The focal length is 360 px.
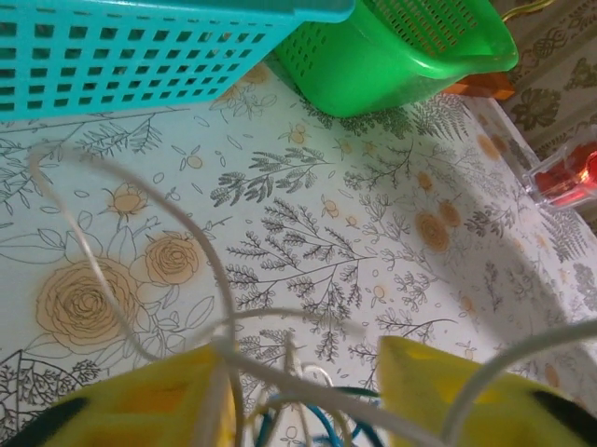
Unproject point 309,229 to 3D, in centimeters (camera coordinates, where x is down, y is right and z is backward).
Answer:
(0.4, 0.5, -24.3)

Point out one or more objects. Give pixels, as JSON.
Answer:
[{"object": "blue cord", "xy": [330, 429]}]

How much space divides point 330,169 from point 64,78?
17.9cm

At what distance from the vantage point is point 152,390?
72 millimetres

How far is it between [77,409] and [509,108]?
2.300 ft

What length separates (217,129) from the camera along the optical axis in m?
0.24

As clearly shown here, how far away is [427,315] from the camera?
265mm

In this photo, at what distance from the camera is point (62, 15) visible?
0.12 meters

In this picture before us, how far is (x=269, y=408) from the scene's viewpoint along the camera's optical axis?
0.18 m

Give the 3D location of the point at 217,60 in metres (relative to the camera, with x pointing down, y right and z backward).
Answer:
(-0.086, -0.044, -0.189)

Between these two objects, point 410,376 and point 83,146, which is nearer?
point 410,376

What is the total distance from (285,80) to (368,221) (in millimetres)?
137

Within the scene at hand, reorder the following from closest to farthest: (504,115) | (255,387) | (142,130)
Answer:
(255,387)
(142,130)
(504,115)

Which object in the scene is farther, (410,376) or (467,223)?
(467,223)

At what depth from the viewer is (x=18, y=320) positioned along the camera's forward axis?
0.14m

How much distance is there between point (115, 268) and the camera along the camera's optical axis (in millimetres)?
170

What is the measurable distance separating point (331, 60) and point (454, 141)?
0.741ft

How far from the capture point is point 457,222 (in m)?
0.34
